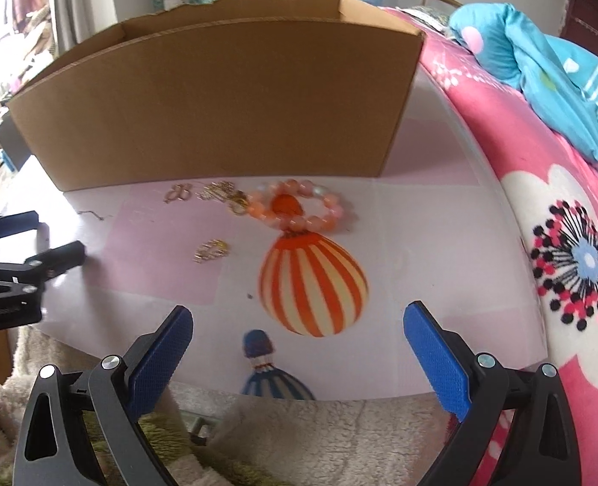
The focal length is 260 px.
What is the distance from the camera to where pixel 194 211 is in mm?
164

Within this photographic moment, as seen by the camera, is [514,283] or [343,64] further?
[514,283]

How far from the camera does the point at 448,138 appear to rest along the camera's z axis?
8.34 inches

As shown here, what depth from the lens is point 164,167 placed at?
16.4cm

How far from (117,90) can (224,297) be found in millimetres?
135

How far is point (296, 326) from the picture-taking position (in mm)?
128

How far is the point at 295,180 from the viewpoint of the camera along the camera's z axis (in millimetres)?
181

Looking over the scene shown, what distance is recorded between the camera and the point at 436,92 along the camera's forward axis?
0.858ft

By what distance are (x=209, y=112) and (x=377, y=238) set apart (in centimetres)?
12.5

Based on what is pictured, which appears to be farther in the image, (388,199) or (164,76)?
(388,199)

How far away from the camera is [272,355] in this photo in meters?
0.121

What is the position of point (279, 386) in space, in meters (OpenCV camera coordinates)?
(-0.009, 0.069, 0.113)

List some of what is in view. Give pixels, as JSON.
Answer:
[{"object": "orange bead bracelet", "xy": [299, 208]}]

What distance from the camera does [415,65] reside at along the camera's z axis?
0.105 m

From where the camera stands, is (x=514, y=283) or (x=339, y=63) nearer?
(x=339, y=63)

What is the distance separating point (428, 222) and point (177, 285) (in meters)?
0.164

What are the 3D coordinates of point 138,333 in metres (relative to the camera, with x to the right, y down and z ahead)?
(-0.088, 0.051, 0.120)
